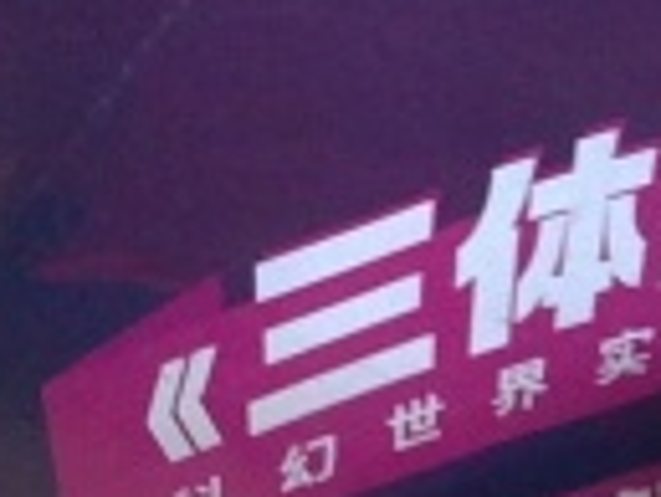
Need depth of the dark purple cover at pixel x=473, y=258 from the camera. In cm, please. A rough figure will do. 9
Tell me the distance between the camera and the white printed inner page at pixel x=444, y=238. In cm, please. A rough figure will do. Not in this picture
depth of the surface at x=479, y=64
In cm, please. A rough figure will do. 8
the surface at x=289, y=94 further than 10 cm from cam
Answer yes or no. No
